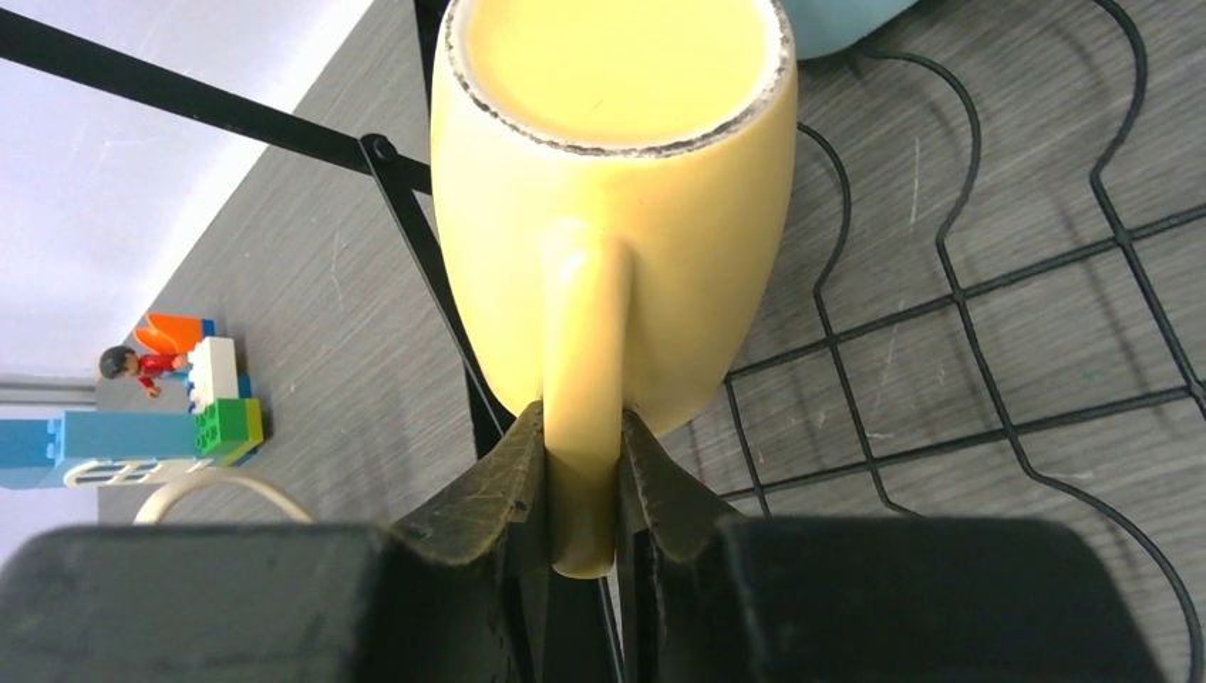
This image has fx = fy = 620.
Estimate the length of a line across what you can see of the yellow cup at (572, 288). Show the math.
Physical span ~ 6.0 cm
Edge pixels: (452, 288), (764, 288)
Apparent span = 764 - 452 = 312 px
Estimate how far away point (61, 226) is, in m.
0.553
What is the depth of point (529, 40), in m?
0.094
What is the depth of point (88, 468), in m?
0.393
